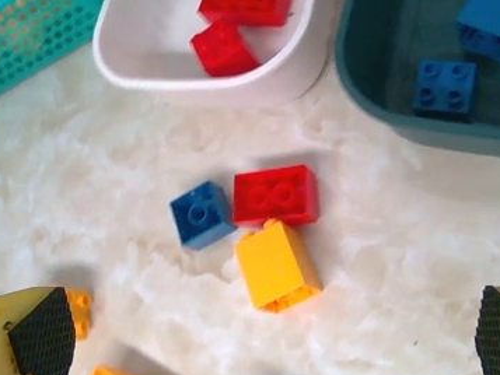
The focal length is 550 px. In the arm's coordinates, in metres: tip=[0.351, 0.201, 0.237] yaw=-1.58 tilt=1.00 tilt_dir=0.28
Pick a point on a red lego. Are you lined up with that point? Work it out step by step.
Red lego: at (275, 192)
Where the gripper would land if it went straight down: (452, 368)
Offset right in the picture ≈ -0.087 m
Offset up in the picture ≈ 0.097 m
Picture right, in the arm's axes = (cos(yaw), sin(yaw)) = (cos(-1.58), sin(-1.58)) = (-0.009, -1.000)
Picture up, in the arm's axes = (-sin(yaw), cos(yaw)) = (1.000, -0.009)
Move = offset right × picture right + offset up × picture up = -0.087 × (-0.009, -1.000) + 0.097 × (1.000, -0.009) = (0.098, 0.086) m
Goal = tip + move = (0.351, 0.201) + (0.098, 0.086) = (0.449, 0.287) m
Distance to move = √(0.098² + 0.086²) = 0.130 m
Lined up (within 0.02 m)? 0.130 ≥ 0.02, so no
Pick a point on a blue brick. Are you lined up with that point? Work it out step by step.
Blue brick: at (203, 216)
Where the gripper would land if it went straight down: (452, 368)
Offset right in the picture ≈ -0.140 m
Offset up in the picture ≈ 0.092 m
Picture right, in the arm's axes = (cos(yaw), sin(yaw)) = (cos(-1.58), sin(-1.58)) = (-0.009, -1.000)
Picture up, in the arm's axes = (-sin(yaw), cos(yaw)) = (1.000, -0.009)
Move = offset right × picture right + offset up × picture up = -0.140 × (-0.009, -1.000) + 0.092 × (1.000, -0.009) = (0.093, 0.139) m
Goal = tip + move = (0.351, 0.201) + (0.093, 0.139) = (0.444, 0.340) m
Distance to move = √(0.093² + 0.139²) = 0.167 m
Lined up (within 0.02 m)? 0.167 ≥ 0.02, so no
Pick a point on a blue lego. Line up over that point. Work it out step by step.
Blue lego: at (499, 17)
Where the gripper would land if it went straight down: (452, 368)
Offset right in the picture ≈ 0.056 m
Offset up in the picture ≈ 0.175 m
Picture right, in the arm's axes = (cos(yaw), sin(yaw)) = (cos(-1.58), sin(-1.58)) = (-0.009, -1.000)
Picture up, in the arm's axes = (-sin(yaw), cos(yaw)) = (1.000, -0.009)
Move = offset right × picture right + offset up × picture up = 0.056 × (-0.009, -1.000) + 0.175 × (1.000, -0.009) = (0.174, -0.058) m
Goal = tip + move = (0.351, 0.201) + (0.174, -0.058) = (0.525, 0.143) m
Distance to move = √(0.174² + (-0.058)²) = 0.183 m
Lined up to begin with (within 0.02 m)? 0.183 ≥ 0.02, so no
